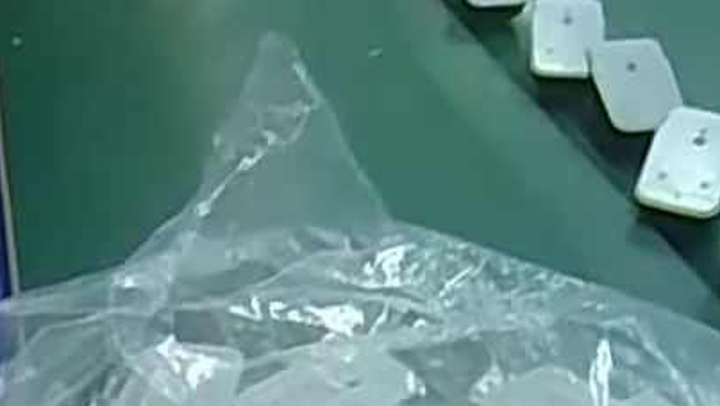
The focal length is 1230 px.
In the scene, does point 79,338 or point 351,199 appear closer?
point 79,338

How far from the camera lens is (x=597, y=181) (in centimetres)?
64.1

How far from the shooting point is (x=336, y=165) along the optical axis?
533 mm

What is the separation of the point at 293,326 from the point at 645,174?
0.647ft

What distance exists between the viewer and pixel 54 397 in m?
0.464

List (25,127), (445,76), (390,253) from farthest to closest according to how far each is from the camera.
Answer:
(25,127) > (445,76) > (390,253)

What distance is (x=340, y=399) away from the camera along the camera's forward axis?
0.474 meters

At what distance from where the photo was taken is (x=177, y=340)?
477 millimetres

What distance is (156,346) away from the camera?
18.54 inches

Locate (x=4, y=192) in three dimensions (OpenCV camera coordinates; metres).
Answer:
(-0.270, -0.008, 0.943)

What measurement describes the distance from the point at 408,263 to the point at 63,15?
1.303 feet

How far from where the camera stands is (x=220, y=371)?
1.526 feet

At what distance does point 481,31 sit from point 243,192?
29.5 cm

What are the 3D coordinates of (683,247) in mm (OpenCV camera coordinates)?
(152, 21, 573)

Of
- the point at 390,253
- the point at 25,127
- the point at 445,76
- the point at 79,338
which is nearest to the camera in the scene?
the point at 79,338

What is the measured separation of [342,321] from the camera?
479mm

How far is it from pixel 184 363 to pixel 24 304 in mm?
71

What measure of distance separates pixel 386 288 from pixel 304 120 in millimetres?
78

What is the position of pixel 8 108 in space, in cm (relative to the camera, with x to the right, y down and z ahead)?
(-24.4, -6.6, 86.2)

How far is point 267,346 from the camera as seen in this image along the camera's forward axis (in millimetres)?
478

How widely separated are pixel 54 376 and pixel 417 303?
0.143 meters

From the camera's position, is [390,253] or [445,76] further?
[445,76]

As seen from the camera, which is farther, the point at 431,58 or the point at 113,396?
the point at 431,58
